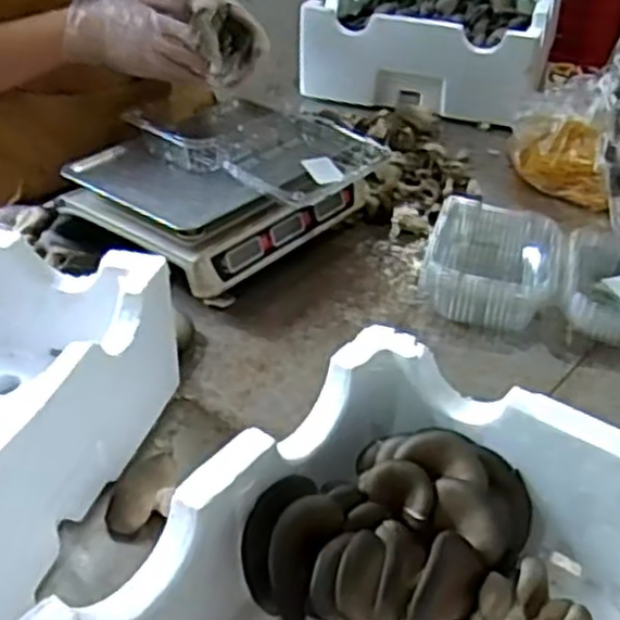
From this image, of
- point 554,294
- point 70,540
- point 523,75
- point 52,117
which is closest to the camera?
point 70,540

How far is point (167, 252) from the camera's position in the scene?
99.0 centimetres

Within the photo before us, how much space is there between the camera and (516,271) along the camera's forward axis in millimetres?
1052

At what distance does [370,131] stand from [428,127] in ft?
0.52

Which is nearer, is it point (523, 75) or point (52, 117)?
point (52, 117)

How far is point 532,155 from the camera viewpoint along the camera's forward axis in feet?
4.21

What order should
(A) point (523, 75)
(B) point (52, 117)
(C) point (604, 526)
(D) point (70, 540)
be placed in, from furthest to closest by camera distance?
(A) point (523, 75)
(B) point (52, 117)
(D) point (70, 540)
(C) point (604, 526)

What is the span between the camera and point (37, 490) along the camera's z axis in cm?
62.4

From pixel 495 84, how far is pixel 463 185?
0.930ft

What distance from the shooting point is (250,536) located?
575mm

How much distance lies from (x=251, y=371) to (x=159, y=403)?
12.9 cm

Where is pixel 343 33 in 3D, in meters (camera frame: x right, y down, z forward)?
(0.064, -0.523, 1.525)

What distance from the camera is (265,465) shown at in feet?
1.91

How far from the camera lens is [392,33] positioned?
59.76 inches

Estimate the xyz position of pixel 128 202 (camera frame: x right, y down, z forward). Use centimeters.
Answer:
(-23.5, -14.0, 106.1)

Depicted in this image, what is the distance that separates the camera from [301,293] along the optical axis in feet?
3.45

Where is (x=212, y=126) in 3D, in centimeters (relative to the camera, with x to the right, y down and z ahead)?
(-14.7, -27.6, 122.2)

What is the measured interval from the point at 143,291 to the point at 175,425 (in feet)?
0.55

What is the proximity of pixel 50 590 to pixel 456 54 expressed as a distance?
1.18 meters

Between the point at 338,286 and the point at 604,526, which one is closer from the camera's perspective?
the point at 604,526

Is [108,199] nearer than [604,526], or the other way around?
[604,526]

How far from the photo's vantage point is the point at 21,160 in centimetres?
121.2

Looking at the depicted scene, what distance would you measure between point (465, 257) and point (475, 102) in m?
0.53
